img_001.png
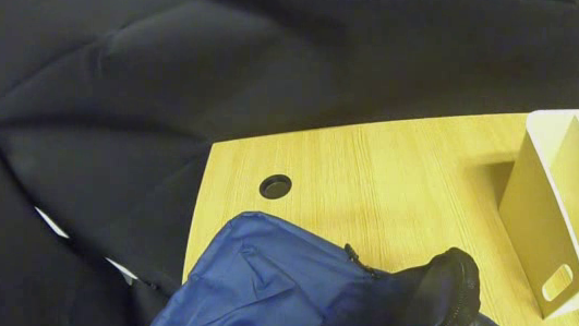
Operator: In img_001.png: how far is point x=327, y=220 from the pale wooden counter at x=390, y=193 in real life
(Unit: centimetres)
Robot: 11.6 centimeters.
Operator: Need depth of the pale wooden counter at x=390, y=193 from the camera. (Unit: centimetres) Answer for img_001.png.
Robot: 55.4 centimeters.
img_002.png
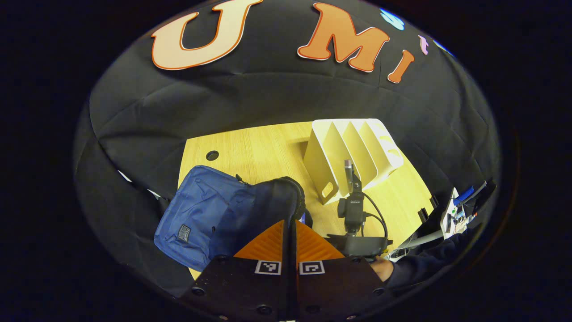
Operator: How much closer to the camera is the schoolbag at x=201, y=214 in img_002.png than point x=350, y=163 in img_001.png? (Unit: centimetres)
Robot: 31.4 centimeters.
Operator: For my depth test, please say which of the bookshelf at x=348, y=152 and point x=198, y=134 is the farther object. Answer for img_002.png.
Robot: Point x=198, y=134.
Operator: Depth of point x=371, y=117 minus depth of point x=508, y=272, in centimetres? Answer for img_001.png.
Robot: 26.2 centimeters.
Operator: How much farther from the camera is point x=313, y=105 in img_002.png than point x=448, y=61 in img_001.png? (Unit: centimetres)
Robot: 9.5 centimeters.
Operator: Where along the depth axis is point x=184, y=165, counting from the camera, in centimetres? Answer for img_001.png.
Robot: 72.4 centimeters.
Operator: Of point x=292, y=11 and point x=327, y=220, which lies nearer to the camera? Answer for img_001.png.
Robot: Point x=292, y=11.
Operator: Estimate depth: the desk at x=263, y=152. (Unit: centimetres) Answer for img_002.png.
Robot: 59.0 centimeters.
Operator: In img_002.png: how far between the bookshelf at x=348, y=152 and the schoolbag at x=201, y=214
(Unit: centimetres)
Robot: 47.6 centimeters.
